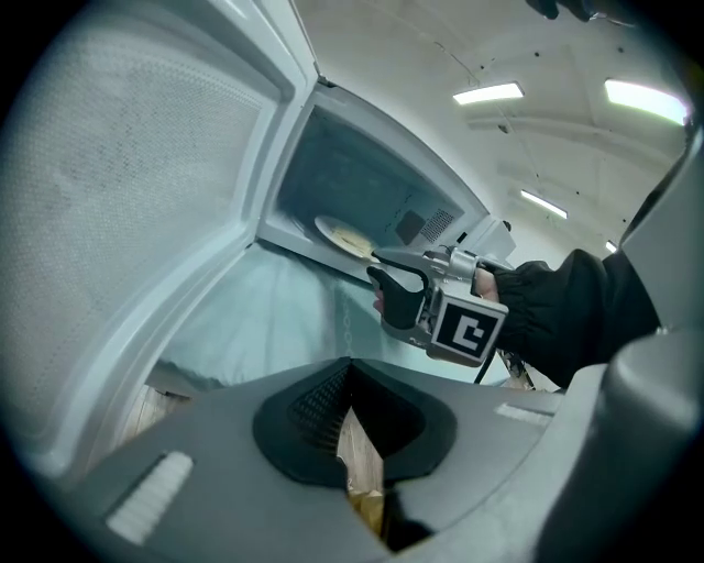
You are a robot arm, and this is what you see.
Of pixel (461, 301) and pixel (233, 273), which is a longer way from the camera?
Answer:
Pixel (233, 273).
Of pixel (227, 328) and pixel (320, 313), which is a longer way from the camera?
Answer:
Pixel (320, 313).
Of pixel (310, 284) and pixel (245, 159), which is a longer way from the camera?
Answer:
Pixel (310, 284).
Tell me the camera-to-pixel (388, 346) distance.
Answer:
24.6 cm.
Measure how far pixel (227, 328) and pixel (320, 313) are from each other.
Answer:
11.5 cm.
